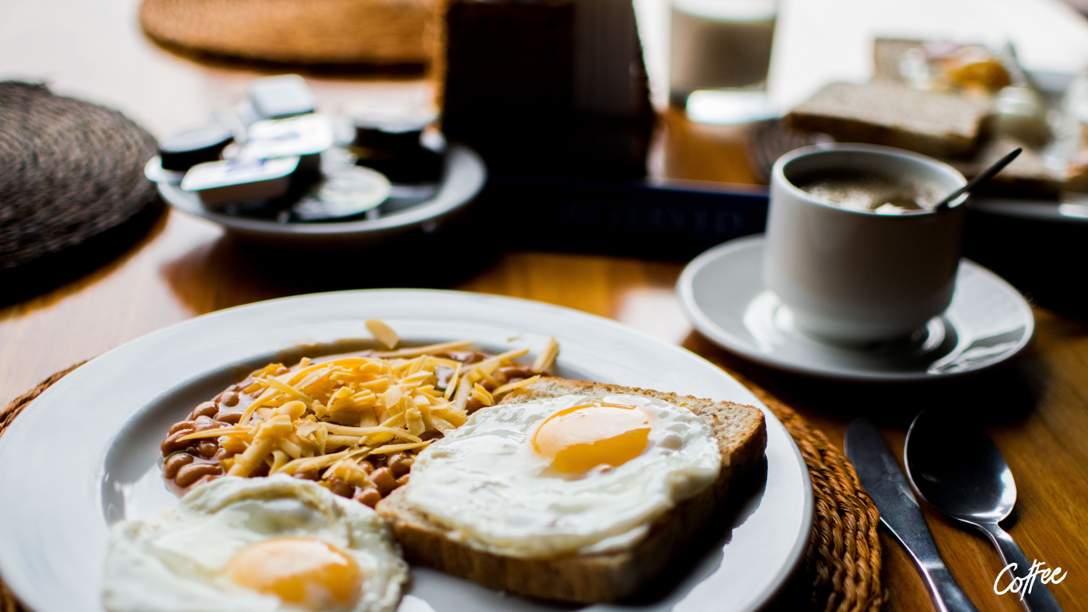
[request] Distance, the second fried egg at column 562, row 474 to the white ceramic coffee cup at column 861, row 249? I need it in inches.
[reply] Around 6.5 inches
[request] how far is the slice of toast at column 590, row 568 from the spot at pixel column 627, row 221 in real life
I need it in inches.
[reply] Around 10.8 inches
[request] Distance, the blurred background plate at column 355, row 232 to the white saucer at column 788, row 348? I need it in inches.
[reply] Around 7.8 inches
